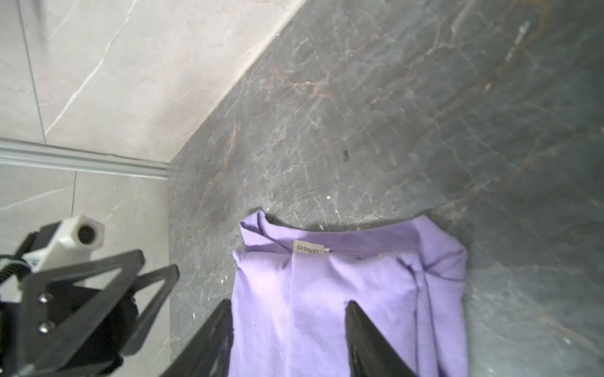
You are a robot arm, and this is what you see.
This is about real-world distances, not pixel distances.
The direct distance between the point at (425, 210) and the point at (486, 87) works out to 7.4 centimeters.
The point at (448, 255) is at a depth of 12.7 centimeters.
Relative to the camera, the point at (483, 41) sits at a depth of 12.3 centimeters.
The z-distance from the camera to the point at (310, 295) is 17.8 centimeters.
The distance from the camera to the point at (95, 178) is 51.6 centimeters.
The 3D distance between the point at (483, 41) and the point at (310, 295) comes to 19.7 centimeters.
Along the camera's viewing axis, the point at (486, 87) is 12.0 centimeters out.
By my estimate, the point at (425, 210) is 13.8 centimeters from the camera.
